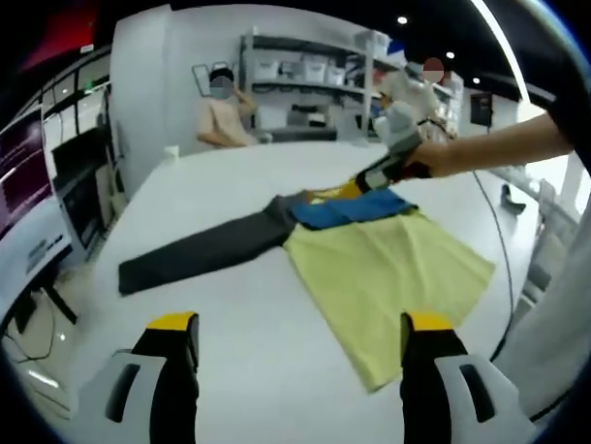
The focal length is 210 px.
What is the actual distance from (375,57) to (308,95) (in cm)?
114.5

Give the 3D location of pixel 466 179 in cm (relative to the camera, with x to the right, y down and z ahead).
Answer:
(93.4, -23.6, 82.2)

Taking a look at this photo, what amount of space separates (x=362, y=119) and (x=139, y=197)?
2.666 m

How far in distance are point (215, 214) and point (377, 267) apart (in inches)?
13.69

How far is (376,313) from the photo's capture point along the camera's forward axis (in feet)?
0.765

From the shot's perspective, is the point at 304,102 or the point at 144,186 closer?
the point at 144,186

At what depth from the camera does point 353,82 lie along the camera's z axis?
2.264 metres

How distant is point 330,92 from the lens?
268.8 centimetres

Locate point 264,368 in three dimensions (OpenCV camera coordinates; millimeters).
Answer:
(-33, 154, 175)

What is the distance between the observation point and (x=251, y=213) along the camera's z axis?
0.444 meters

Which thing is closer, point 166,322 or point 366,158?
point 166,322

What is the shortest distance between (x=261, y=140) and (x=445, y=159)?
1801 millimetres

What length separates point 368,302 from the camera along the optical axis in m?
0.248

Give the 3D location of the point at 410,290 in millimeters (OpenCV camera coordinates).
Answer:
(171, 101, 260)

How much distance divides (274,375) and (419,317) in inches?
6.32

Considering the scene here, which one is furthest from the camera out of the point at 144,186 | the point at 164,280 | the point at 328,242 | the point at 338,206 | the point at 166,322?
the point at 144,186

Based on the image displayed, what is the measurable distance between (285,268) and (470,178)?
121.6 centimetres

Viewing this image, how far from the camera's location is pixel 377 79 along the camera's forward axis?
237.6 cm

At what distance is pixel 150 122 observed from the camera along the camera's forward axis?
1.731 m

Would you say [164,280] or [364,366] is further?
[164,280]

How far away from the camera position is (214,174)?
67.4cm

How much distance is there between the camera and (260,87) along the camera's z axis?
227.7 cm

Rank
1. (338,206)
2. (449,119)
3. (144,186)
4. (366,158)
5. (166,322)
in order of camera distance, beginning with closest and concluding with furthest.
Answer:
(166,322)
(338,206)
(144,186)
(366,158)
(449,119)
